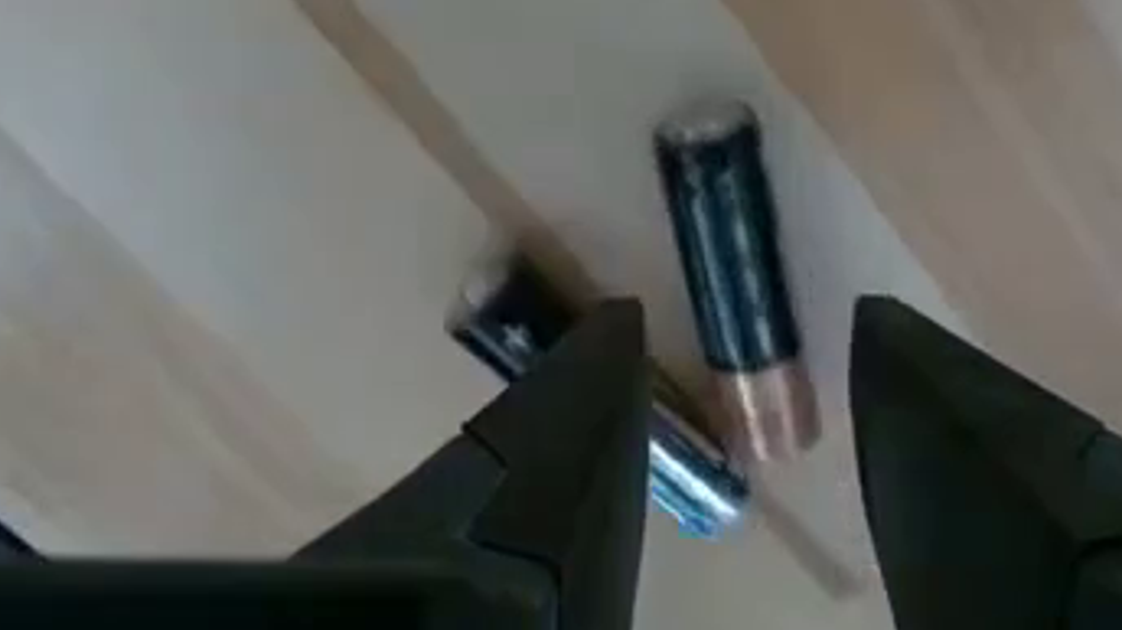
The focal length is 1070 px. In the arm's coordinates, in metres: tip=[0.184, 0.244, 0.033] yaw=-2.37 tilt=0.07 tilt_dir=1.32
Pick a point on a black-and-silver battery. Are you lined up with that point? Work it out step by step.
Black-and-silver battery: at (709, 138)
Where the gripper would land: (736, 238)
Gap right in the picture ≈ -0.004 m
Gap up in the picture ≈ 0.013 m
Picture right, in the arm's axes = (cos(yaw), sin(yaw)) = (cos(-2.37), sin(-2.37)) = (-0.717, -0.697)
Picture up, in the arm's axes = (-sin(yaw), cos(yaw)) = (0.697, -0.717)
Move = gap right × picture right + gap up × picture up = -0.004 × (-0.717, -0.697) + 0.013 × (0.697, -0.717) = (0.012, -0.007) m
New position = tip + move = (0.184, 0.244) + (0.012, -0.007) = (0.196, 0.237) m
Distance to move = √(0.012² + (-0.007)²) = 0.014 m
Lined up (within 0.02 m)? 0.014 < 0.02, so yes
